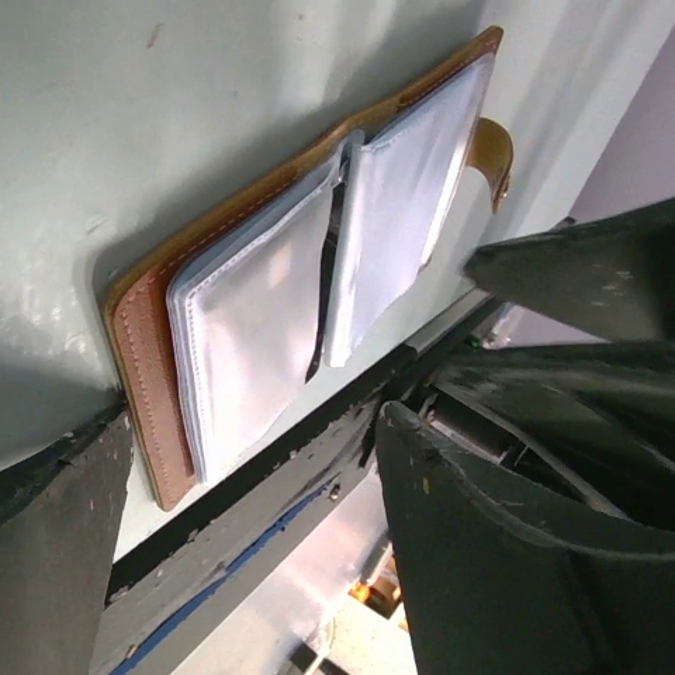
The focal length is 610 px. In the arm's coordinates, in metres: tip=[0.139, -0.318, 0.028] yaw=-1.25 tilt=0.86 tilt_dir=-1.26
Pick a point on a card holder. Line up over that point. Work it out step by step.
Card holder: at (242, 294)
Where the gripper would land: (205, 385)
Offset right in the picture ≈ 0.015 m
Offset up in the picture ≈ 0.021 m
Picture right, in the arm's axes = (cos(yaw), sin(yaw)) = (cos(-1.25), sin(-1.25)) = (0.315, -0.949)
Picture up, in the arm's axes = (-sin(yaw), cos(yaw)) = (0.949, 0.315)
Move = offset right × picture right + offset up × picture up = 0.015 × (0.315, -0.949) + 0.021 × (0.949, 0.315) = (0.025, -0.008) m
Goal = tip + move = (0.139, -0.318) + (0.025, -0.008) = (0.164, -0.326) m
Length of the move = √(0.025² + (-0.008)²) = 0.026 m
Lined up to begin with (within 0.02 m)? 0.026 ≥ 0.02, so no
